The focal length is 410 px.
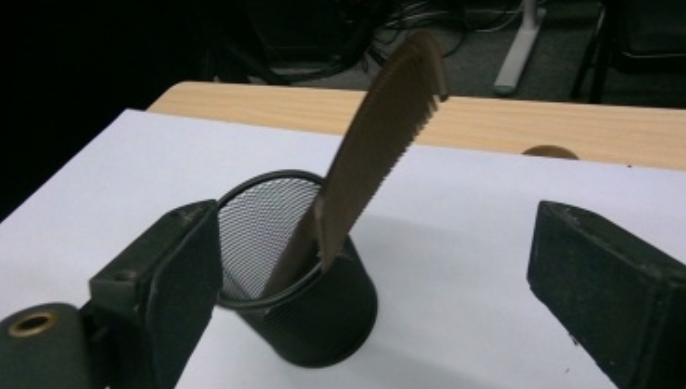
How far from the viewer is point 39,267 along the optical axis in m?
0.399

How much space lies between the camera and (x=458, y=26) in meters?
1.678

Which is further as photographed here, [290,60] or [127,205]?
[290,60]

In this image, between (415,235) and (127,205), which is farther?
(127,205)

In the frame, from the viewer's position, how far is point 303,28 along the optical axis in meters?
1.579

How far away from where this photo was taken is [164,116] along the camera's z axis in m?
0.532

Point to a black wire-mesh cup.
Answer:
(305, 281)

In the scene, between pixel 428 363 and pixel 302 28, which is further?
pixel 302 28

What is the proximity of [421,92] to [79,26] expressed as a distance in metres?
1.385

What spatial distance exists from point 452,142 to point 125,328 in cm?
36.5

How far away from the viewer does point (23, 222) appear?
45.7 cm

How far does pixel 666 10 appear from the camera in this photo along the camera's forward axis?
72.2 cm

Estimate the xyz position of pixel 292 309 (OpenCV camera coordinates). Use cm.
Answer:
(-2.5, 5.8, 20.3)

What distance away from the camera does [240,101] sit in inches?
21.41

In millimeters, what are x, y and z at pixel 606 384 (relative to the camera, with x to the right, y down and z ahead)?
(142, 102, 216)

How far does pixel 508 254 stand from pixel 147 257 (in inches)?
10.22

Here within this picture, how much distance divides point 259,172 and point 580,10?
163.9 centimetres

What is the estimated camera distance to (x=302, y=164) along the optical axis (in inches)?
15.63
